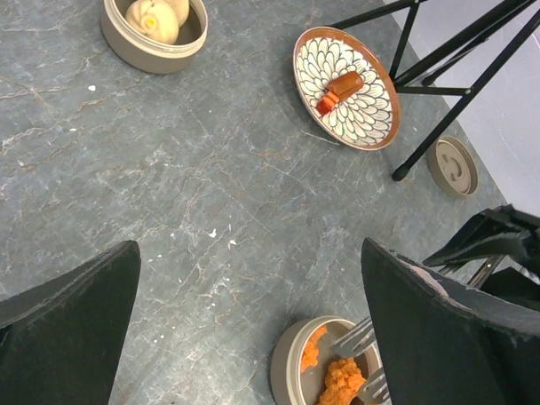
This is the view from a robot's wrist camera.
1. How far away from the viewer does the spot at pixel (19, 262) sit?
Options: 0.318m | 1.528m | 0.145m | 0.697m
0.318m
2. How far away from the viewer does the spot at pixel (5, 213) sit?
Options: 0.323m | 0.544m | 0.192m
0.323m
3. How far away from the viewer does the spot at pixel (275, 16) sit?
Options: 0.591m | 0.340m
0.591m
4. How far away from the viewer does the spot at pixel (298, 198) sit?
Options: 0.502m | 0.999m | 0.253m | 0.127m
0.502m
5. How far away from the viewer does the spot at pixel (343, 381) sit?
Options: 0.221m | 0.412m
0.412m
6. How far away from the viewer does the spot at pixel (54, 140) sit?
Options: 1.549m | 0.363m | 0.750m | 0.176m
0.363m
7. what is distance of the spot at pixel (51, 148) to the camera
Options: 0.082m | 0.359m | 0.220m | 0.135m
0.359m
